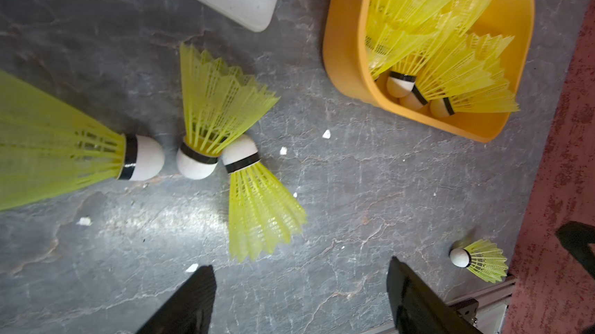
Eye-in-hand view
Operator: To reach the yellow shuttlecock at (481, 258), which vertical direction in the picture must the gripped shuttlecock at (45, 151) travel? Answer in JSON.
Robot: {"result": "down"}
Operator: Does the gripped shuttlecock at (45, 151) appear to the right of the jaws? Answer in JSON.
Robot: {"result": false}
Operator: Keeping the gripped shuttlecock at (45, 151) where it is, which way must the yellow shuttlecock at (481, 258) be moved to reach it, right or left? Answer in JSON.
Robot: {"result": "left"}
Operator: Relative to the yellow shuttlecock at (481, 258), is the gripped shuttlecock at (45, 151) farther from or closer to the camera? Answer in JSON.
Robot: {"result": "closer"}
